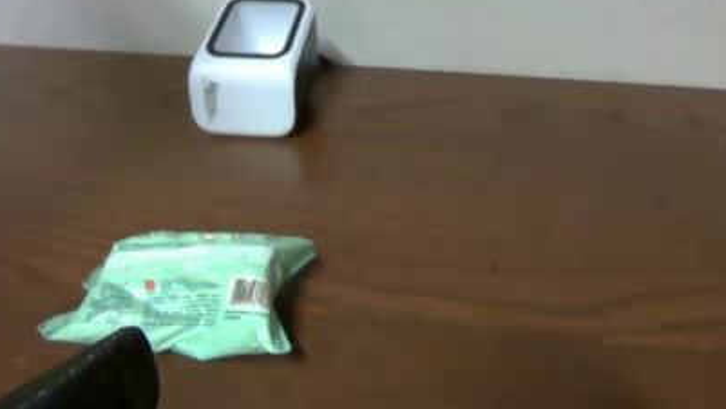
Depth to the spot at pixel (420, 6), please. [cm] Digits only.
58.3
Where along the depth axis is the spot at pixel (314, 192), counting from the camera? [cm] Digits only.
44.0
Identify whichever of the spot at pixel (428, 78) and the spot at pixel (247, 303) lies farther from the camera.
spot at pixel (428, 78)
